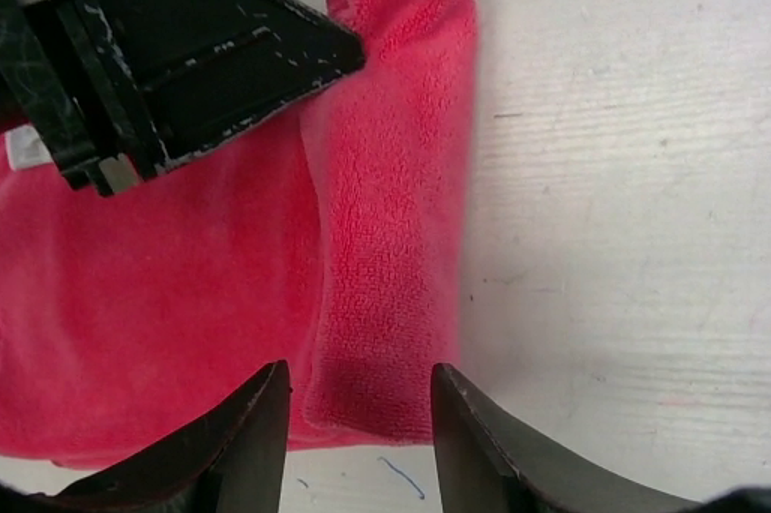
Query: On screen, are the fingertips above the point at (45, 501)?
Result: yes
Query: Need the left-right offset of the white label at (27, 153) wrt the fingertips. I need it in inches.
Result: 5.7 in left
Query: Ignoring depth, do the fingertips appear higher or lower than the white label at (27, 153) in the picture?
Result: lower
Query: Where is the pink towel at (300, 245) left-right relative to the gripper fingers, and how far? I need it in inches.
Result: 0.9 in left
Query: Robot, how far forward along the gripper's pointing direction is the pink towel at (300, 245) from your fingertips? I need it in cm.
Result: 7.5 cm
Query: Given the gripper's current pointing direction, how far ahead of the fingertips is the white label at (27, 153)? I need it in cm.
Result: 13.0 cm
